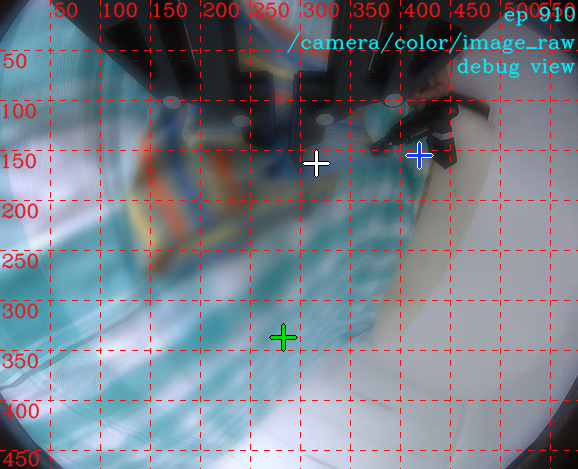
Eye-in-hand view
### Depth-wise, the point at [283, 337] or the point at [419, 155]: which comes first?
The point at [283, 337]

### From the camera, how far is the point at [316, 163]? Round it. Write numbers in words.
Fourteen centimetres

